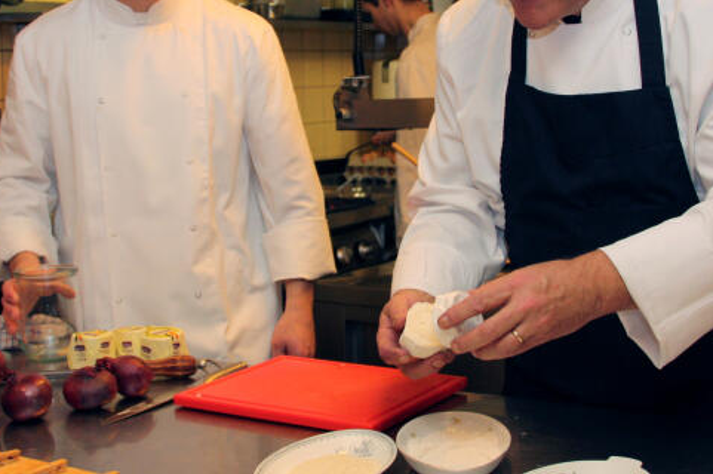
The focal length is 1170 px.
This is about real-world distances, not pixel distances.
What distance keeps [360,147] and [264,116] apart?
9.09 feet

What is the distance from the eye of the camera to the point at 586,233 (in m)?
1.85

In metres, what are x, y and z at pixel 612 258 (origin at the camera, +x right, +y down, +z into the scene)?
(0.35, 0.03, 1.61)

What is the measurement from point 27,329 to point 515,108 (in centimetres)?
93

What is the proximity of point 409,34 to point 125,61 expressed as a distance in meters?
2.47

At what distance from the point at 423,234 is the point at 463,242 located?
2.7 inches

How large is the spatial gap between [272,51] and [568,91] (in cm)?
106

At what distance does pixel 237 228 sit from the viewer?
2.77 m

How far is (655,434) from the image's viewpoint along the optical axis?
168cm

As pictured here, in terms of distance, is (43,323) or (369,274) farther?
(369,274)

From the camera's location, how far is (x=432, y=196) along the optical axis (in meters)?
2.05

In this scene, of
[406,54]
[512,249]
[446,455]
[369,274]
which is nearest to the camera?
[446,455]

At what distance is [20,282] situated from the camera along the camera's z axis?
2.09 meters

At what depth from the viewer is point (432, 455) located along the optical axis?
5.04 feet

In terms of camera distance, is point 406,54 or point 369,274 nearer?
point 369,274

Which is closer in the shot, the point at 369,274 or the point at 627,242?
the point at 627,242

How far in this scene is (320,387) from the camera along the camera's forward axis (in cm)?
189

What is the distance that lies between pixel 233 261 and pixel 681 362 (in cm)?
117

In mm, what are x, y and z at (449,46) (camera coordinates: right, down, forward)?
(163, -333, 2039)

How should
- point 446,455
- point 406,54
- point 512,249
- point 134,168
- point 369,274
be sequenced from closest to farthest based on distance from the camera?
point 446,455 → point 512,249 → point 134,168 → point 369,274 → point 406,54

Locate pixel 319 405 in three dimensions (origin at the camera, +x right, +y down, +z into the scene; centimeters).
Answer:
(-6, 25, 179)

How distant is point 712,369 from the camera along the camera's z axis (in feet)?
6.36

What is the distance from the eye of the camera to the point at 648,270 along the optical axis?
161 cm
